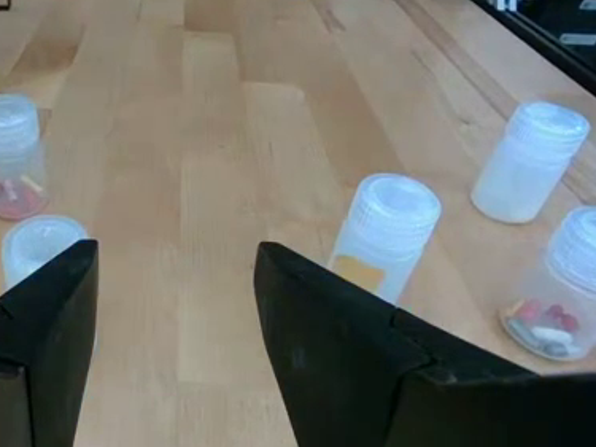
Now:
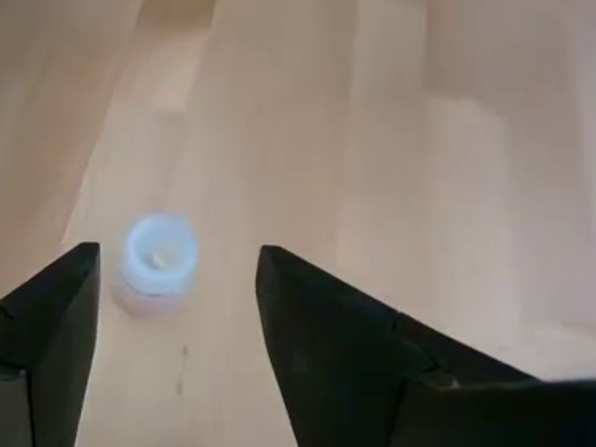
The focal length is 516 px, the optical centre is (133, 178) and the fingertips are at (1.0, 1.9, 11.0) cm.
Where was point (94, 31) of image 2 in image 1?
out of view
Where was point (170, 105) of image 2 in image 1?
[40, 106]
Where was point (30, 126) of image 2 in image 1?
out of view
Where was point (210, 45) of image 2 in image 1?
[71, 75]
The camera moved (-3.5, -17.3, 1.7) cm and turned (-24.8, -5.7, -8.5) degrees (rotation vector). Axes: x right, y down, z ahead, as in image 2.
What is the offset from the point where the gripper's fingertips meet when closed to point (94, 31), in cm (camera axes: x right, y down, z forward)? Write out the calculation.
In image 1: out of view, so can't triangulate
Depth: about 33.6 cm
Right of the camera = (x - centre x) * depth / focal length = (94 - 133) * 33.6 / 516 = -2.5 cm
Down from the camera = (y - centre y) * depth / focal length = (31 - 178) * 33.6 / 516 = -9.6 cm
From the fingertips = (right, down, depth) - fingertips = (-2.5, -9.6, 33.6) - (1.0, 1.9, 11.0) = (-3.5, -11.5, 22.6) cm
Would closing now pinch that exact spot? no
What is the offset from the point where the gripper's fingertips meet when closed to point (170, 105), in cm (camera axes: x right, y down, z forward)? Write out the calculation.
In image 1: (40, 106)
Lens distortion: small
Without the rotation = (40, 106) rotated by (24.8, 5.7, 8.5) degrees = (113, -163)
Disparity in y = -163 - 105 = -268 px
Pixels from centre = -163 - 178 = -341 px
Depth = (focal length * move down - pixels from centre * move ahead) / disparity = (516 * (-17.3) - (-341) * 1.7) / (-268) = (-8926.8 - (-579.7)) / (-268) = -8347.1 / (-268) = 31.1 cm
Right of the camera = (x - centre x) * depth / focal length = (170 - 133) * 31.1 / 516 = 2.2 cm
Down from the camera = (y - centre y) * depth / focal length = (105 - 178) * 31.1 / 516 = -4.4 cm
From the fingertips = (right, down, depth) - fingertips = (2.2, -4.4, 31.1) - (1.0, 1.9, 11.0) = (1.2, -6.3, 20.1) cm
Would closing now pinch that exact spot? no
